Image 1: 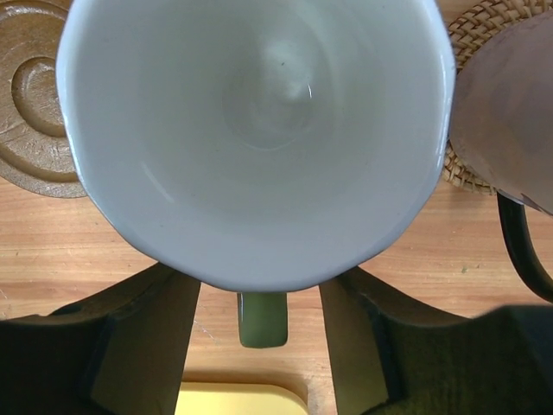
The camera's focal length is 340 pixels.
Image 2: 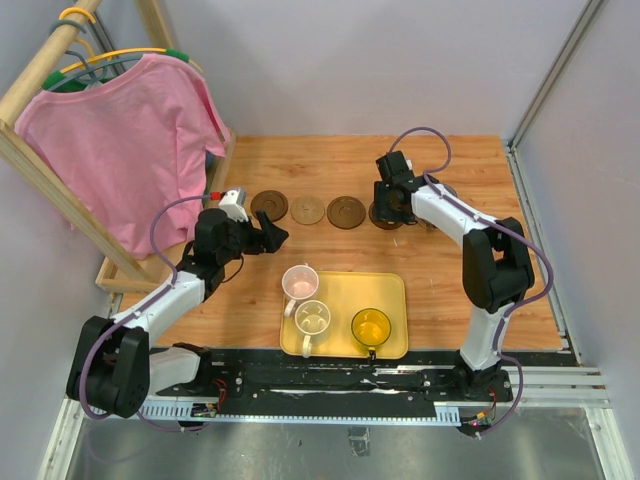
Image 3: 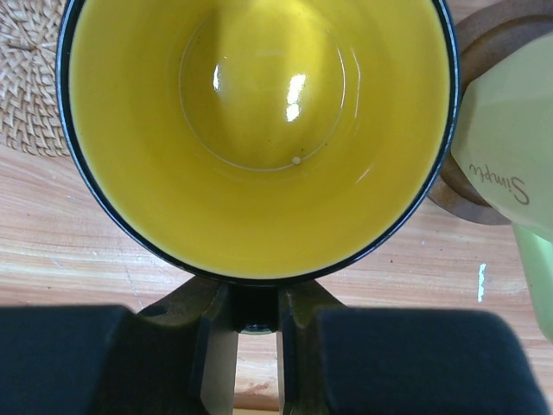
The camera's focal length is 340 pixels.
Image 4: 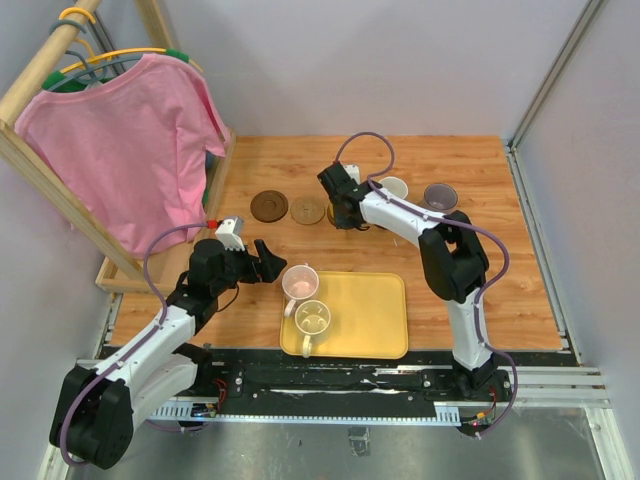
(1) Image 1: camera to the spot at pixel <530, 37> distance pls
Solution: 12.9 cm.
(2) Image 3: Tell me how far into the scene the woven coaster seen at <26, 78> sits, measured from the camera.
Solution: Maybe 15.5 cm.
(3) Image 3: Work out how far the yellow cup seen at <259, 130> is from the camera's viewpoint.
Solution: 14.7 cm.
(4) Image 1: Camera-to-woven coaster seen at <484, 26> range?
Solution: The camera is 16.8 cm from the woven coaster seen at <484, 26>.
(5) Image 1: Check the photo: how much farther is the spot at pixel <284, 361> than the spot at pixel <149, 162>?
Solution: Looks like 16.4 cm.
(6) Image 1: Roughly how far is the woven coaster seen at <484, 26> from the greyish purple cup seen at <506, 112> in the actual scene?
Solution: 6.9 cm or so.
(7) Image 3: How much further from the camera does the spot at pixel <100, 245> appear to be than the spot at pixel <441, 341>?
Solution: Something like 15.4 cm.
